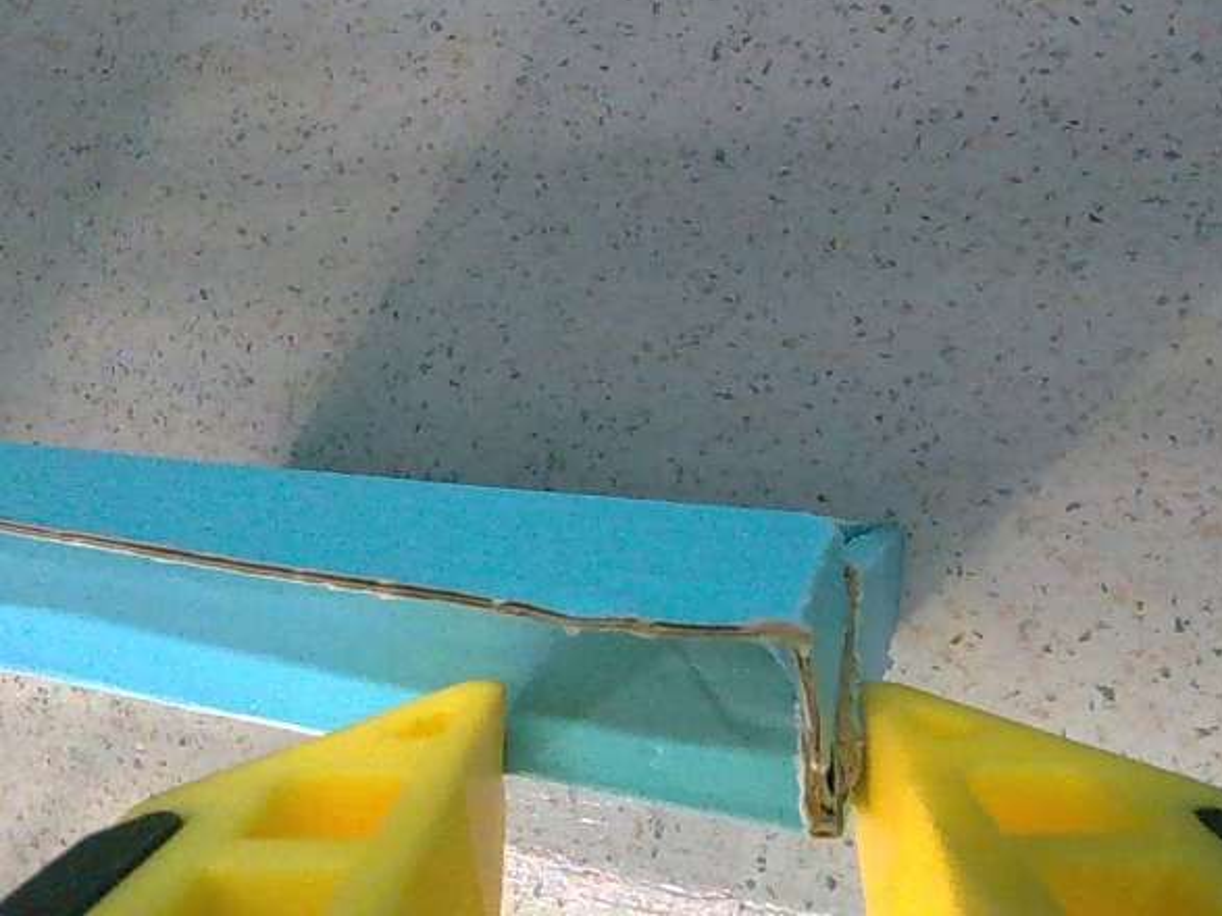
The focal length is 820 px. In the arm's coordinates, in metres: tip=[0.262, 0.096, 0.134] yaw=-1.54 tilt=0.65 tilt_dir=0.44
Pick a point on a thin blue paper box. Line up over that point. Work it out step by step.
Thin blue paper box: at (681, 650)
Going straight down, the gripper lands at: (681, 727)
Error right in the image ~ 0.004 m
Error up in the image ~ 0.011 m
Image right, in the arm's axes = (cos(yaw), sin(yaw)) = (cos(-1.54), sin(-1.54)) = (0.031, -1.000)
Image up, in the arm's axes = (-sin(yaw), cos(yaw)) = (1.000, 0.031)
Move = error right * image right + error up * image up = 0.004 * (0.031, -1.000) + 0.011 * (1.000, 0.031) = (0.011, -0.004) m
New position = tip + move = (0.262, 0.096) + (0.011, -0.004) = (0.273, 0.092) m
Length of the move = sqrt(0.011**2 + (-0.004)**2) = 0.012 m
Lined up to begin with (within 0.02 m)? 0.012 < 0.02, so yes
